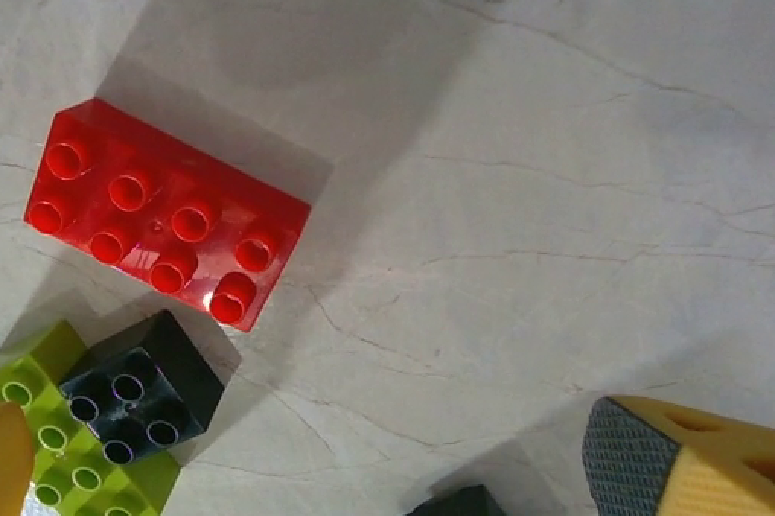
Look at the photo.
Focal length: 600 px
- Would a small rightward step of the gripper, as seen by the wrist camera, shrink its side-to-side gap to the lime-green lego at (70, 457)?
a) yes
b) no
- b)
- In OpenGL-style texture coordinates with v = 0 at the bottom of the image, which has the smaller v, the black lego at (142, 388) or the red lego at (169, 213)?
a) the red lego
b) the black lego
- b)
